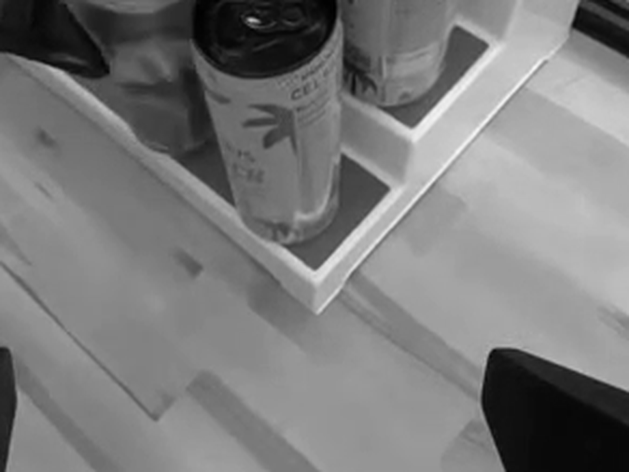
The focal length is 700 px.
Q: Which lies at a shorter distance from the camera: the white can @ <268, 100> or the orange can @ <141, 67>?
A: The white can.
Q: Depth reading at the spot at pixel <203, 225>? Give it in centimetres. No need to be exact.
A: 44 cm.
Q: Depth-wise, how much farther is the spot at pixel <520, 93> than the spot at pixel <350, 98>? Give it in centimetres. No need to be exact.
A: 9 cm.
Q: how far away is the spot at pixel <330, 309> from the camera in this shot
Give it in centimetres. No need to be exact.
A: 42 cm.
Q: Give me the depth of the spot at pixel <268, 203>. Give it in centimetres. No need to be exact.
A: 34 cm.
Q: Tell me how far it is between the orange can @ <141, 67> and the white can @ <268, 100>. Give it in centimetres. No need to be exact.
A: 10 cm.
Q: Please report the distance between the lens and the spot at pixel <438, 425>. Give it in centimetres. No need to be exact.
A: 39 cm.
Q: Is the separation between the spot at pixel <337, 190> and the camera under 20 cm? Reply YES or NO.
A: NO.
